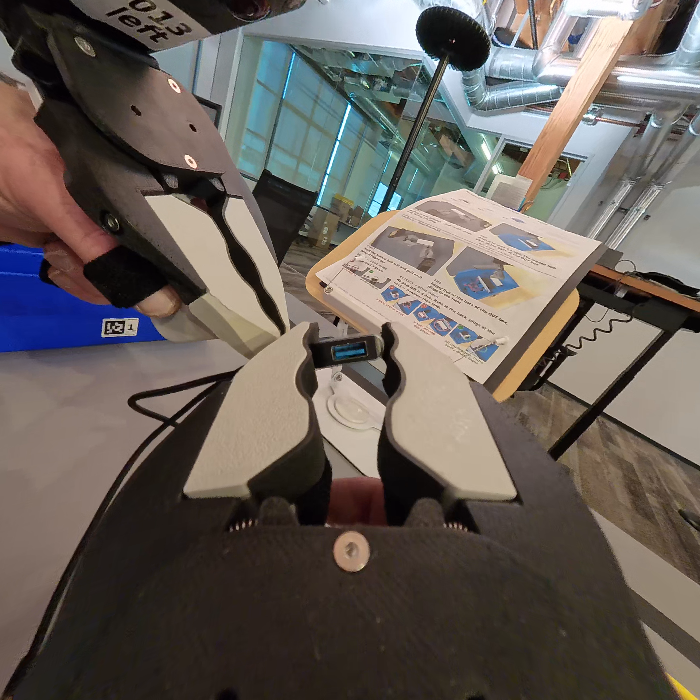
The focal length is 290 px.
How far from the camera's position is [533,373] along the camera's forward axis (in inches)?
69.08

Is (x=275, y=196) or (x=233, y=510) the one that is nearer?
(x=233, y=510)

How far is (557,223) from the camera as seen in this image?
3273 millimetres

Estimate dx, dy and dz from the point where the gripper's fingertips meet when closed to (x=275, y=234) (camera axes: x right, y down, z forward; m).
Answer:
(-0.338, -0.509, 1.179)

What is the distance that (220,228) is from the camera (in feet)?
0.48

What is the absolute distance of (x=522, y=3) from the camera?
10.035ft

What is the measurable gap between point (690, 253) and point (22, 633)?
5003 mm

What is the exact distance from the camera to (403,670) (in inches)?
1.50

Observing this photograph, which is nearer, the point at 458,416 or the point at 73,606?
the point at 73,606

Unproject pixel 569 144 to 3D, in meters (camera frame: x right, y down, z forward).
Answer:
(2.343, -2.191, 3.137)

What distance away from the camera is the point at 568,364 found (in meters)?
3.80

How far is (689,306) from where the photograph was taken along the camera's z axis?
114.6cm

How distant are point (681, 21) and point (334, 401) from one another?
3.96 metres

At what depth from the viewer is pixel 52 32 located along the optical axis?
9.6 centimetres

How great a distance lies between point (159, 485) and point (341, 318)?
14.68 inches

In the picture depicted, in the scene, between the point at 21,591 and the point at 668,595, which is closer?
the point at 21,591

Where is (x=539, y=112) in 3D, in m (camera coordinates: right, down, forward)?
(2.081, -2.611, 3.233)

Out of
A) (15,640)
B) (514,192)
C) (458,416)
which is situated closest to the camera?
(458,416)

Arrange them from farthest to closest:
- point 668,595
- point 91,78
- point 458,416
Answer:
1. point 668,595
2. point 91,78
3. point 458,416

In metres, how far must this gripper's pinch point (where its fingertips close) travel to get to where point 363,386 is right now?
0.45

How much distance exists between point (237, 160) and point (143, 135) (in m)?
5.84

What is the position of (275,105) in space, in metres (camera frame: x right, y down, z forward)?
(-1.222, -3.988, 4.792)

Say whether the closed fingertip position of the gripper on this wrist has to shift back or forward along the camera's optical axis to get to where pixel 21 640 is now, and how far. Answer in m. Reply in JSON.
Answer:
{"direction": "forward", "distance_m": 0.029}

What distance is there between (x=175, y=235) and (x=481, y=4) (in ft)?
12.01

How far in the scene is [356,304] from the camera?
1.350 ft

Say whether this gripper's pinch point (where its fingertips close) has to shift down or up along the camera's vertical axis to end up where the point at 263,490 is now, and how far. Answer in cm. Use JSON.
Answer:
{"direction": "down", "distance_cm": 4.1}

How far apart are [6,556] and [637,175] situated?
478.3 cm
